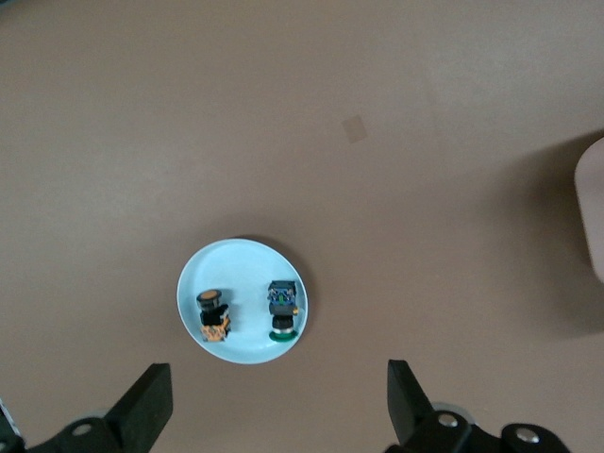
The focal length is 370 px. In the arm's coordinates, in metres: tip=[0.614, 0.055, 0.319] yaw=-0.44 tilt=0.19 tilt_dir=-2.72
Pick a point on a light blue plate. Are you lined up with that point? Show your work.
Light blue plate: pixel (240, 268)
Spot straight below the gripper: (328, 218)
Offset right in the image ≈ -0.123 m
Offset up in the image ≈ -0.070 m
Image right, in the arm's axes = (cos(yaw), sin(yaw)) = (cos(-0.44), sin(-0.44)) = (0.905, -0.426)
Image up, in the arm's axes = (-sin(yaw), cos(yaw)) = (0.426, 0.905)
Move = offset right × image right + offset up × image up = -0.123 × (0.905, -0.426) + (-0.070) × (0.426, 0.905) = (-0.141, -0.011) m
Target = tip + move = (0.614, 0.055) + (-0.141, -0.011) = (0.473, 0.044) m
Length of the move = √((-0.141)² + (-0.011)²) = 0.141 m
Lined up (within 0.02 m)? 0.141 ≥ 0.02, so no
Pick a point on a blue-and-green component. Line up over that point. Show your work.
Blue-and-green component: pixel (281, 290)
Spot straight below the gripper: (328, 218)
Offset right in the image ≈ -0.060 m
Offset up in the image ≈ -0.090 m
Image right, in the arm's axes = (cos(yaw), sin(yaw)) = (cos(-0.44), sin(-0.44)) = (0.905, -0.426)
Image up, in the arm's axes = (-sin(yaw), cos(yaw)) = (0.426, 0.905)
Move = offset right × image right + offset up × image up = -0.060 × (0.905, -0.426) + (-0.090) × (0.426, 0.905) = (-0.093, -0.056) m
Target = tip + move = (0.614, 0.055) + (-0.093, -0.056) = (0.521, -0.001) m
Length of the move = √((-0.093)² + (-0.056)²) = 0.109 m
Lined up already (within 0.02 m)? 0.109 ≥ 0.02, so no
